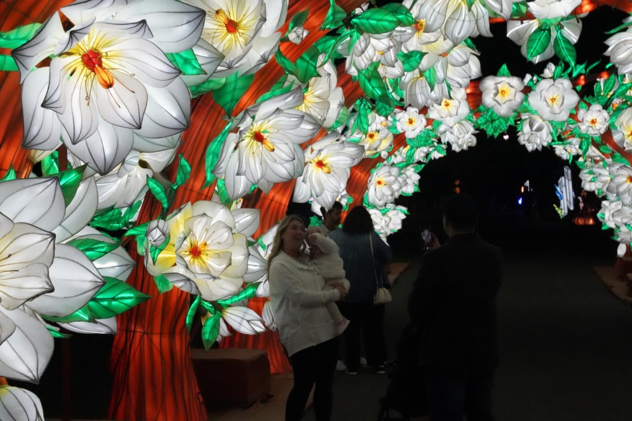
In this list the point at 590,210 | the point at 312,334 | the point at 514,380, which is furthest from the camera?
the point at 590,210

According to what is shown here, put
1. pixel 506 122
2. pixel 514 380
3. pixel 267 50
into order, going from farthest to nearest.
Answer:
pixel 506 122, pixel 514 380, pixel 267 50

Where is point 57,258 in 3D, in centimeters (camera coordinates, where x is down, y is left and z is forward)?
(7, 38, 102)

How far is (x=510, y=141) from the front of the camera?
67.7 feet

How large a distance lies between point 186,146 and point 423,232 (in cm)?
391

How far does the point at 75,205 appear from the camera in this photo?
3.85 feet

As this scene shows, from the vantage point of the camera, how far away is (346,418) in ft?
17.6

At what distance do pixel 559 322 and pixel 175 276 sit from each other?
346 inches

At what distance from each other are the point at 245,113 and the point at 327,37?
126cm

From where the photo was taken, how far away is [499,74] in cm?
636

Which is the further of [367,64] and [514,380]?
[514,380]

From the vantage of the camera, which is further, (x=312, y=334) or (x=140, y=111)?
(x=312, y=334)

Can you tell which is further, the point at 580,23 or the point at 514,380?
the point at 514,380

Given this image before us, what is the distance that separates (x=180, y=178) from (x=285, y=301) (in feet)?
6.70

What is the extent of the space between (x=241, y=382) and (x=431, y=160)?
20358 mm

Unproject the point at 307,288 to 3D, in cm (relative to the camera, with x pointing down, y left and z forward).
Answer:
(46, 5, 421)

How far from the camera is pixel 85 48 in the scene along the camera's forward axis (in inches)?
42.9

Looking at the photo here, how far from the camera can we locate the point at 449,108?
22.3 ft

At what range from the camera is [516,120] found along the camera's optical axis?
10.8 m

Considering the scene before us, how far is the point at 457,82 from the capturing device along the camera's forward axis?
363 cm

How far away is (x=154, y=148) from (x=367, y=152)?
516 centimetres

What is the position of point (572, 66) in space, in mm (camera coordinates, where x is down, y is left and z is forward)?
(-737, -1313, 3596)

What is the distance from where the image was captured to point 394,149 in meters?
10.2
